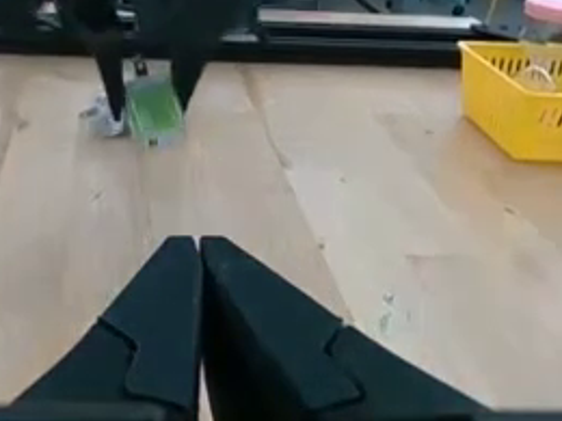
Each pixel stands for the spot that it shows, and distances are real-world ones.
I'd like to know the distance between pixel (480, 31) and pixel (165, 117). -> 46.9cm
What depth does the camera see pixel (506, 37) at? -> 73.1cm
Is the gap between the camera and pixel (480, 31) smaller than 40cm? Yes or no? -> no
